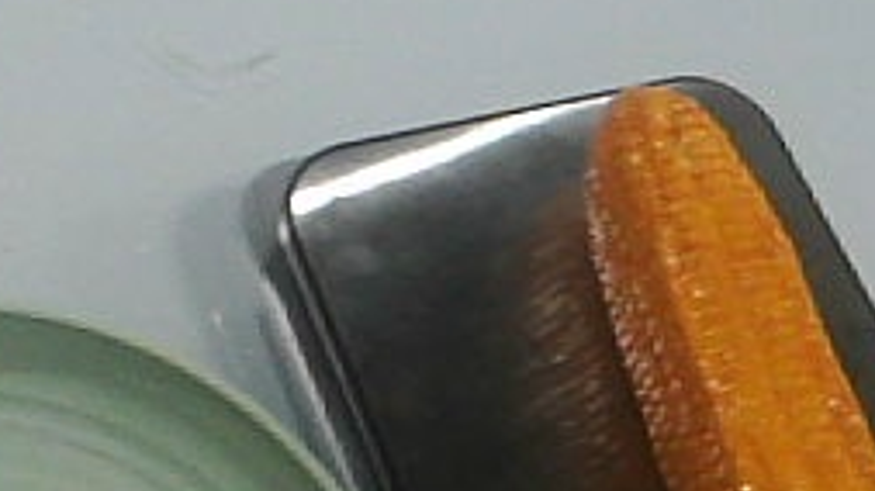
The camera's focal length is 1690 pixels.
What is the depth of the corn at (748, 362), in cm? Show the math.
True size ≈ 4.2 cm
Opposite edges: (640, 405), (823, 333)
Size in pixels = √((823 − 640)² + (405 − 333)²) = 197 px
Depth = focal length × true size ÷ size in pixels = 1690 × 4.2 ÷ 197 = 36.0 cm
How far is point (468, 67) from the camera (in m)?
0.48
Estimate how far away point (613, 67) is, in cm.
49.4
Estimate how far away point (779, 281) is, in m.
0.37
